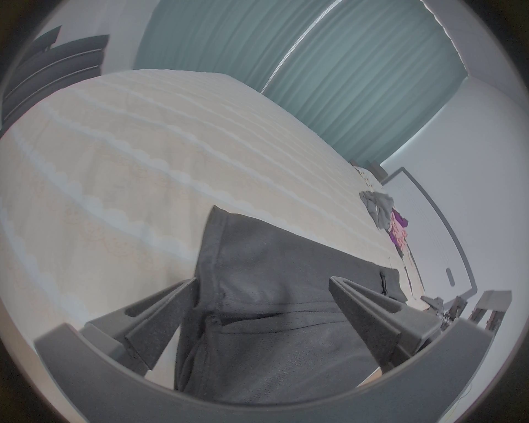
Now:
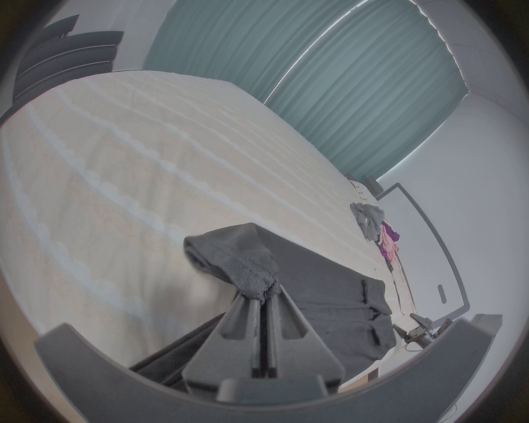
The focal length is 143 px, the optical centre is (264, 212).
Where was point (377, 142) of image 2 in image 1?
[379, 126]
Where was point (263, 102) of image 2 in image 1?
[261, 93]
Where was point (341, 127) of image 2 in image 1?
[342, 112]
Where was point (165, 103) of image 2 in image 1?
[163, 103]
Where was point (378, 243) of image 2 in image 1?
[388, 230]
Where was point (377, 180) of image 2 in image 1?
[381, 164]
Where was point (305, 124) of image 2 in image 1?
[306, 112]
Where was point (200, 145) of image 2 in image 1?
[211, 147]
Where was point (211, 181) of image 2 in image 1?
[231, 189]
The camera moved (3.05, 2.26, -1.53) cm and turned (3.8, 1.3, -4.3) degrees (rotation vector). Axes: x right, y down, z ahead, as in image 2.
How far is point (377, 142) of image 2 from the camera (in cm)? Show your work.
In image 1: (379, 126)
Lens distortion: too large to triangulate
Estimated depth ≈ 128.3 cm
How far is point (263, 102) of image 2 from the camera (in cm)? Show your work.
In image 1: (261, 93)
Lens distortion: too large to triangulate
Estimated depth ≈ 124.0 cm
